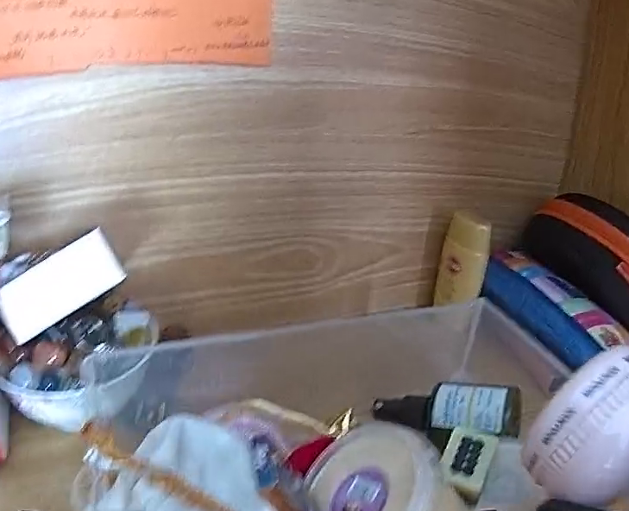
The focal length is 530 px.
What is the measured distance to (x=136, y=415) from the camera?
0.283 meters

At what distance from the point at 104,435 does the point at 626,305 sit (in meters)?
0.386

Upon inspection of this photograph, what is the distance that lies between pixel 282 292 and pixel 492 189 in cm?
22.1

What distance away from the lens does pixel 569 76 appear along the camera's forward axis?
461 mm

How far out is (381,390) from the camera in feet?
1.121

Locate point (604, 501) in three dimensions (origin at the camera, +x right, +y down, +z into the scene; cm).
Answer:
(9.9, 7.5, 14.3)

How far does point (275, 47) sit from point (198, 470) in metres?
0.280

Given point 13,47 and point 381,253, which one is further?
point 381,253

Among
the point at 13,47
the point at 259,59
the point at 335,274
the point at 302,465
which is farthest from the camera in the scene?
the point at 335,274

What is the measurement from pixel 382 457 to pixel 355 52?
0.944 feet

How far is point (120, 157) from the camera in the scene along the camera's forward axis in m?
0.329

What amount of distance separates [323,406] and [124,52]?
0.259 m

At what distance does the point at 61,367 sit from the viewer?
26.4 centimetres

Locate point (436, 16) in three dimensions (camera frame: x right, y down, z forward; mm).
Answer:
(98, -193, 385)

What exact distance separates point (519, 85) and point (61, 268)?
1.324 feet

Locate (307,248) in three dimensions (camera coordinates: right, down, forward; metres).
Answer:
(-0.005, -0.006, 0.417)

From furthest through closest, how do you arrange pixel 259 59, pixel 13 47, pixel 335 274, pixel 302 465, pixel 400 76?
pixel 335 274
pixel 400 76
pixel 259 59
pixel 13 47
pixel 302 465

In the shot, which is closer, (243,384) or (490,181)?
(243,384)

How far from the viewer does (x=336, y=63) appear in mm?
369

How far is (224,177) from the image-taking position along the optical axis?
367 millimetres

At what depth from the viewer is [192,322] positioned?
1.284ft

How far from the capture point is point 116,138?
32.3cm
